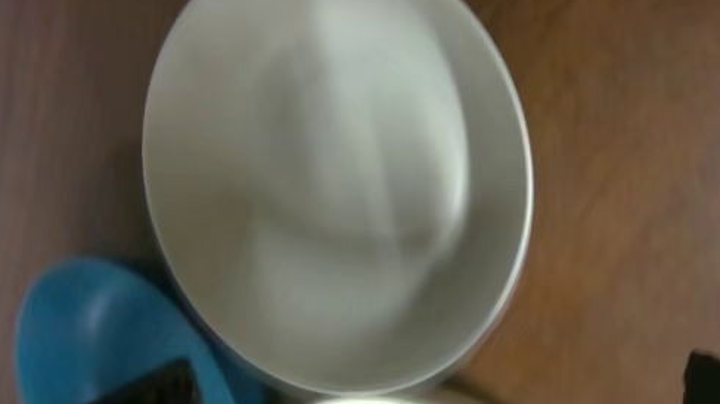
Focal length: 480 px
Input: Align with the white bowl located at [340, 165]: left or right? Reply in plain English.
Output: Aligning the TCP with the white bowl located at [340, 165] requires a shift to the left.
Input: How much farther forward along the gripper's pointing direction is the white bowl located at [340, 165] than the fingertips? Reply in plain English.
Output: The approach-axis offset between the TCP and the white bowl located at [340, 165] is 6.7 inches.
